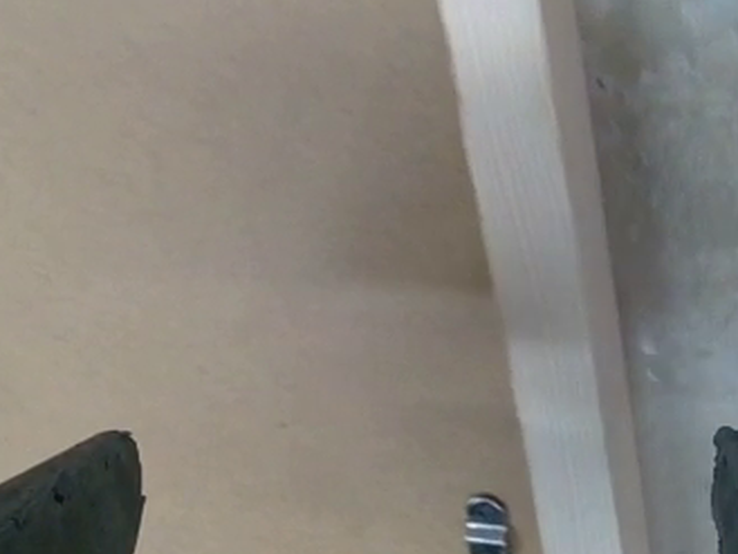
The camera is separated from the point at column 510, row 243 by 163 millimetres.
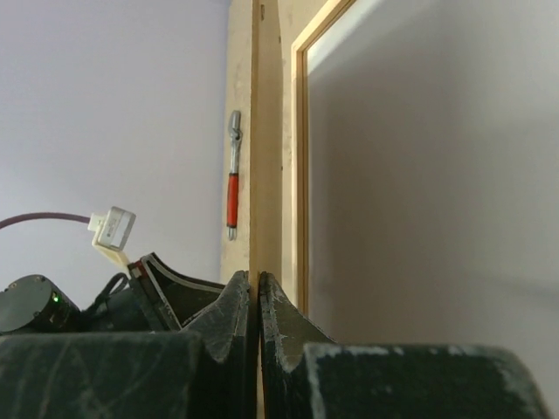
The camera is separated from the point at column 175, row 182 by 847 millimetres.
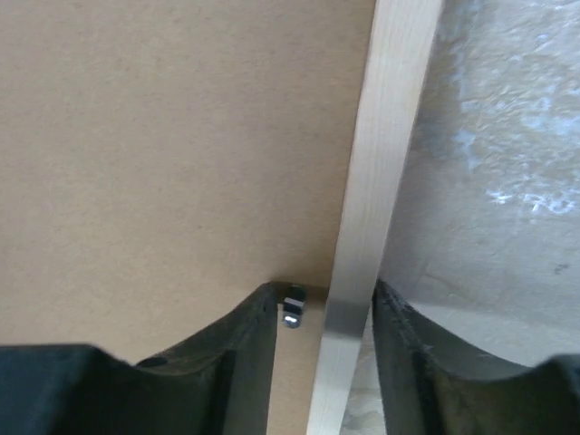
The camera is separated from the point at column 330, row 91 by 116 millimetres.
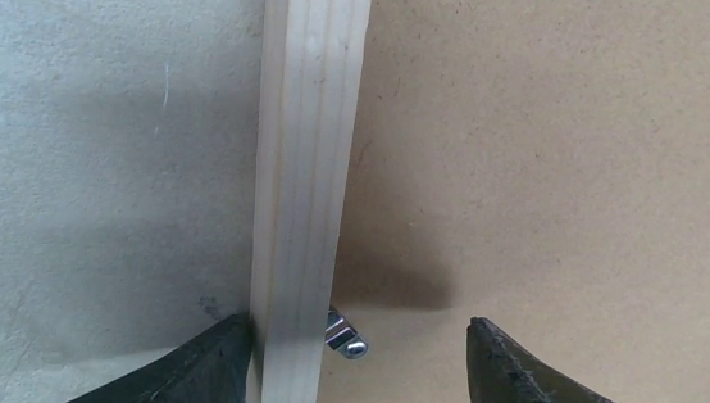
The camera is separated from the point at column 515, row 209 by 156 millimetres.
